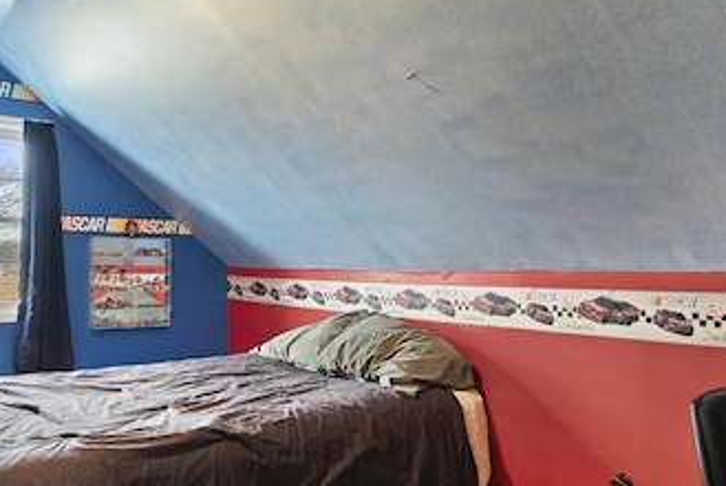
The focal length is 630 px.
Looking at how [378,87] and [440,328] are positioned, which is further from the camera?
[440,328]

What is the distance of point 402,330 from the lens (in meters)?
3.15

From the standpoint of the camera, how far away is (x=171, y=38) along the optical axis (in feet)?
8.93

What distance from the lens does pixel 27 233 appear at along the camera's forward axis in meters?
4.03

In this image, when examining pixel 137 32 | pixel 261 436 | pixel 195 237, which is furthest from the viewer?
pixel 195 237

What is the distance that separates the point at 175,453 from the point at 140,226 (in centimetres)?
289

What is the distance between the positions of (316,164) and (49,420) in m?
1.57

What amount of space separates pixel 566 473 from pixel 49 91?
3686 mm

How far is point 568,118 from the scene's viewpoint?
1.99 m

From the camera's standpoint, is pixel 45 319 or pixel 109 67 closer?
pixel 109 67

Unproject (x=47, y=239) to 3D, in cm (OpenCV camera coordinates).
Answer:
(-209, -2, 404)

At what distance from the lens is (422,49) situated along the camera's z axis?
2065 millimetres

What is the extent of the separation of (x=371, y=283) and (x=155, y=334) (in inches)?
75.9

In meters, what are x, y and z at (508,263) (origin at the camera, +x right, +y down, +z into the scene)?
(0.63, 0.10, 2.85)

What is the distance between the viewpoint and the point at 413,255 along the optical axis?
322 centimetres

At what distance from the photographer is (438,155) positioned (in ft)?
8.07

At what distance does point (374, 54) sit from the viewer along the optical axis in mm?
2192

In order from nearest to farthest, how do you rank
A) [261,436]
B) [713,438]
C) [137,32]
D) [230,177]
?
[713,438] < [261,436] < [137,32] < [230,177]

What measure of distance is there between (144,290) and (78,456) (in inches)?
113

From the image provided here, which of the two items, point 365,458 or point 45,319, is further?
point 45,319

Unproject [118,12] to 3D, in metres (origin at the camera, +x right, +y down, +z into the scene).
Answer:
(-1.09, -1.02, 2.78)

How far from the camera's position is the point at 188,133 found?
336 cm

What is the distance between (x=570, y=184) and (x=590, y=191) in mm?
67
